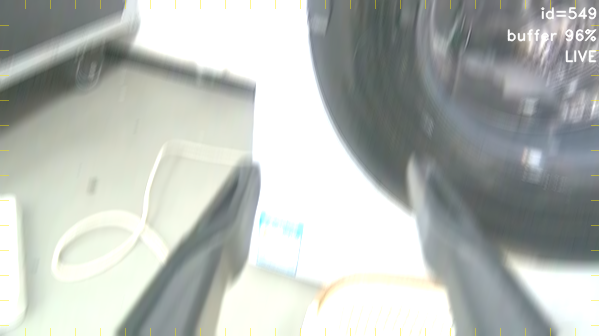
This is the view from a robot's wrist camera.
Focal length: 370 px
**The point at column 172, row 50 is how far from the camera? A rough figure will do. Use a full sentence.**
The z-distance from the camera to the point at column 172, row 50 is 114 centimetres.

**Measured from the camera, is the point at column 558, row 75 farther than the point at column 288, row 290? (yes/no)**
No

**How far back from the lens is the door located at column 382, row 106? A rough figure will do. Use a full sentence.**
The distance between the lens and the door located at column 382, row 106 is 36 centimetres.

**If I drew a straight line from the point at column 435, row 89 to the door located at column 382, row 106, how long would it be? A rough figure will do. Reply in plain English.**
Straight-line distance, the point at column 435, row 89 to the door located at column 382, row 106: 6 centimetres.

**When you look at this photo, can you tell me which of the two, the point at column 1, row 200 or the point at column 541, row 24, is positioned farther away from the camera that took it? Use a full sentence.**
Depth comparison of the point at column 1, row 200 and the point at column 541, row 24: the farther is the point at column 1, row 200.

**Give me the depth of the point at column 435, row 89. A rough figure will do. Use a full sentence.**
In this image, the depth of the point at column 435, row 89 is roughly 37 centimetres.

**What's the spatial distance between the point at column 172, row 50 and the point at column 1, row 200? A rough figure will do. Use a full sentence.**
As the crow flies, the point at column 172, row 50 to the point at column 1, row 200 is 60 centimetres.

